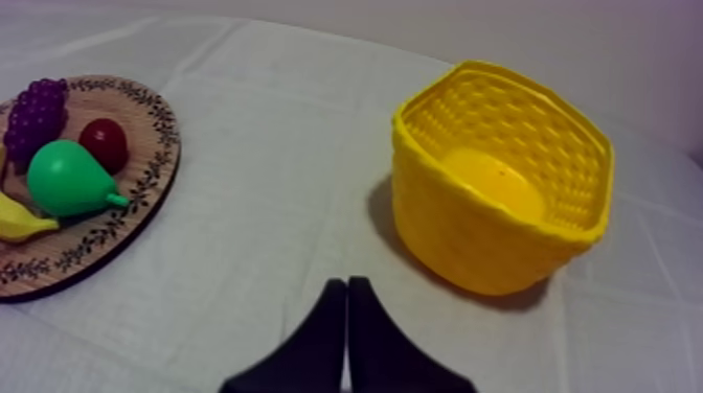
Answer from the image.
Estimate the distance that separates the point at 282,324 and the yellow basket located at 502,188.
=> 10.8in
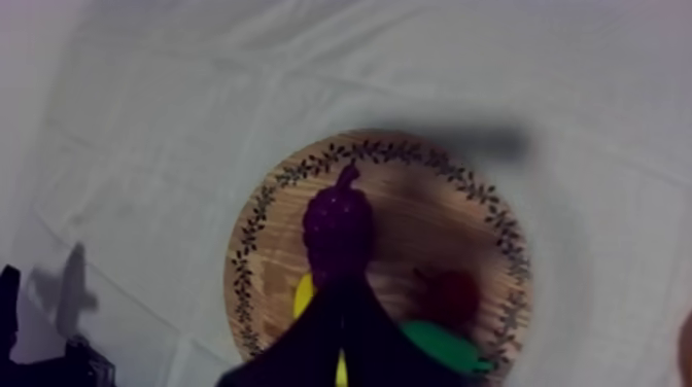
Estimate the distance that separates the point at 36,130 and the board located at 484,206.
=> 30.2in
